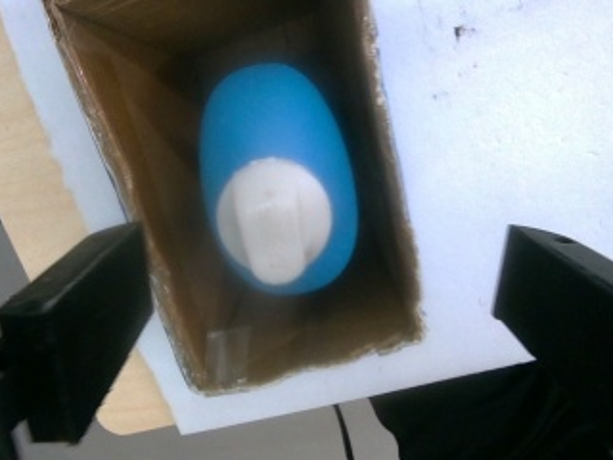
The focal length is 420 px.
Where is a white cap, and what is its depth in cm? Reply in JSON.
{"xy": [274, 225], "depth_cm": 10.9}
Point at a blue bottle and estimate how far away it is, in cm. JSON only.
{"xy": [278, 123], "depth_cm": 13.1}
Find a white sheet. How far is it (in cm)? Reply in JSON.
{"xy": [546, 115], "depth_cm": 28.3}
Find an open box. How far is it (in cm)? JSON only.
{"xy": [397, 238], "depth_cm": 15.4}
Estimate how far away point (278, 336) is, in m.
0.198
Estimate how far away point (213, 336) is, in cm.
17.9
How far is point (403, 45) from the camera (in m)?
0.278
